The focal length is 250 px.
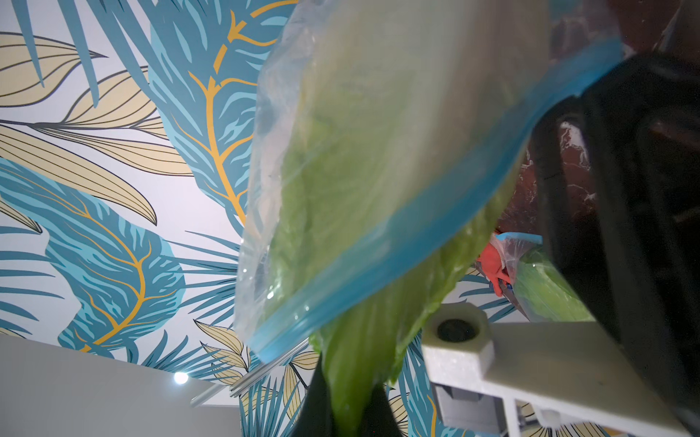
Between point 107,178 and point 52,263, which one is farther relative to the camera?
point 52,263

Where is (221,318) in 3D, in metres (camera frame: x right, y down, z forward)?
(-0.358, 0.282, 0.718)

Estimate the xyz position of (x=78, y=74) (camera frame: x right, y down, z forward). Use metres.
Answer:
(-0.364, -0.180, 0.336)

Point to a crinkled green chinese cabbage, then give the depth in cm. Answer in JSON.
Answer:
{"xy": [364, 352], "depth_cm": 7.4}

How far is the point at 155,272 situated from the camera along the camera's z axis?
1.824 ft

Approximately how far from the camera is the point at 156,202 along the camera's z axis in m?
0.472

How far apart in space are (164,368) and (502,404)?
3.119ft

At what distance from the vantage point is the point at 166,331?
0.668 m

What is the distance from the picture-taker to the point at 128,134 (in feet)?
1.297

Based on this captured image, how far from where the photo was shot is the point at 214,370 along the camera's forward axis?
0.845 meters

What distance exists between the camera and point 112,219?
1.502 feet

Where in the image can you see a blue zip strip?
(397,230)

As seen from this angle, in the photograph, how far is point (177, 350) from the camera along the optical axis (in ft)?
2.366

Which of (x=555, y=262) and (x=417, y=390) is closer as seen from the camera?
(x=555, y=262)

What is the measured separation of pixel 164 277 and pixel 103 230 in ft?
0.513

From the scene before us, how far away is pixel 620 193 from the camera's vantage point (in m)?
0.064

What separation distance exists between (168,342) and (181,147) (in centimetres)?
55.8

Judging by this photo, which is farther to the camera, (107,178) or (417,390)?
(417,390)

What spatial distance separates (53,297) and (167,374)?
404 millimetres
